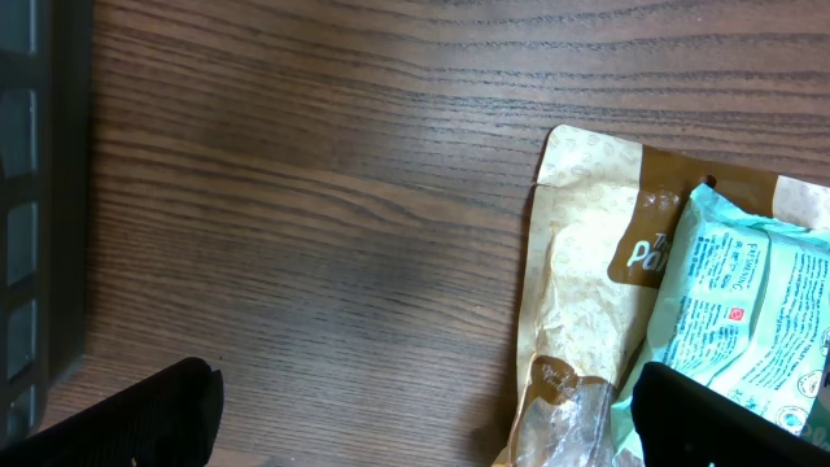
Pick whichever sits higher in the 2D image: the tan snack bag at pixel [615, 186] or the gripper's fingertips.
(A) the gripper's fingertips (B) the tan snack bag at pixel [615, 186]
(B)
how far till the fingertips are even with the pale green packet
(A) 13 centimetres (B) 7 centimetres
(B)
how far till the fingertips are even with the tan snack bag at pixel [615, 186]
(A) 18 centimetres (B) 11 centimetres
(B)
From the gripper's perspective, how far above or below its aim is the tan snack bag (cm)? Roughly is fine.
1 centimetre up.
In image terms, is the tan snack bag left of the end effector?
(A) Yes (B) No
(B)
